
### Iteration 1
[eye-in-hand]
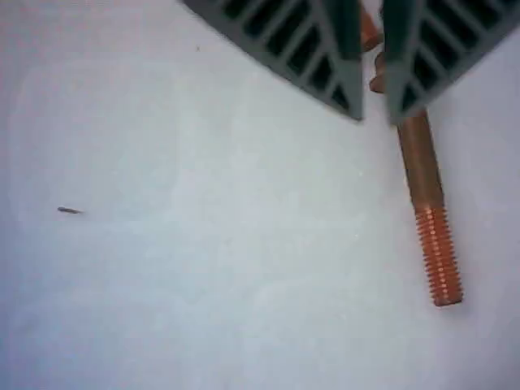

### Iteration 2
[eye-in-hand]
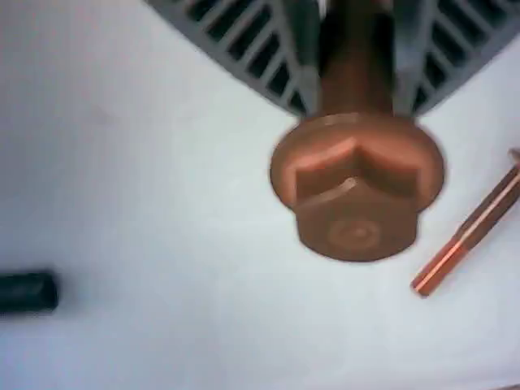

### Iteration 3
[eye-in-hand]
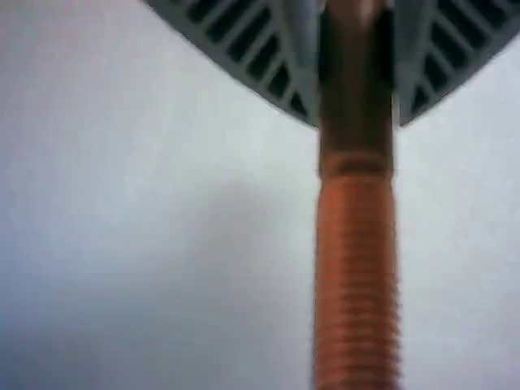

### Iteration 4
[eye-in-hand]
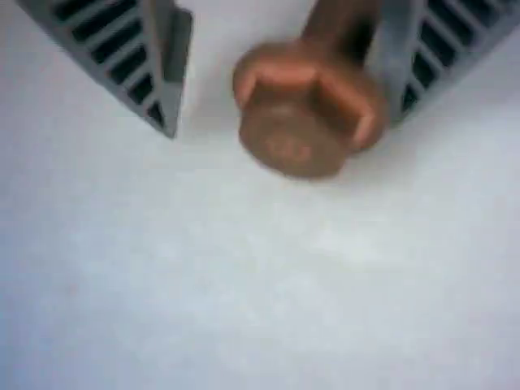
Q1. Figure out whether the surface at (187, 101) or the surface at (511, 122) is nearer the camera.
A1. the surface at (187, 101)

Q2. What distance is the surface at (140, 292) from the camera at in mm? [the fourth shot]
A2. about 156mm

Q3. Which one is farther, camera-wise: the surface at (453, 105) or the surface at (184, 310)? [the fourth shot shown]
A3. the surface at (184, 310)

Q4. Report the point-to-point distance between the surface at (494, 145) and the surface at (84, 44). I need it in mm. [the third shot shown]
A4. about 179mm

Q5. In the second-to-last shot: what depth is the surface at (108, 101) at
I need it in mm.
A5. about 166mm

